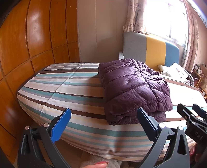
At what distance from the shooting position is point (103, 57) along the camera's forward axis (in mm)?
1567

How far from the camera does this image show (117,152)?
6.15 inches

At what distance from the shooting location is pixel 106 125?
0.22 metres

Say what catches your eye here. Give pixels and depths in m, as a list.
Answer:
- purple quilted puffer jacket [133,89]: 0.207 m
- striped bed cover [72,90]: 0.361 m

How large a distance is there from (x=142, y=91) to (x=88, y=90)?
240mm

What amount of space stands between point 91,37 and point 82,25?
1.107ft

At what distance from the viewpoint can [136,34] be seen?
0.96 m

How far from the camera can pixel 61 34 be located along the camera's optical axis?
95.4 centimetres

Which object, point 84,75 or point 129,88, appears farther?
point 84,75

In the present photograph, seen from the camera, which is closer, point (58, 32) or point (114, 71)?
point (114, 71)

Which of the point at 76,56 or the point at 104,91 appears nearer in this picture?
the point at 104,91

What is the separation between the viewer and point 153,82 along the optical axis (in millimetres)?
214

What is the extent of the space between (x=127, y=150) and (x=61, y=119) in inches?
7.52

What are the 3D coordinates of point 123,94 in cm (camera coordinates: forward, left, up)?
(20.6, -5.3, -2.2)

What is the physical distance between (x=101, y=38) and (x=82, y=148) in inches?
63.67

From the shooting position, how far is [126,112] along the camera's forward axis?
7.26 inches

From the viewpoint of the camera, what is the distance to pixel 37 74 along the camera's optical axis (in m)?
0.57

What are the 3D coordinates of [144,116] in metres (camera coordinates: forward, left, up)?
(0.082, -0.050, -0.036)
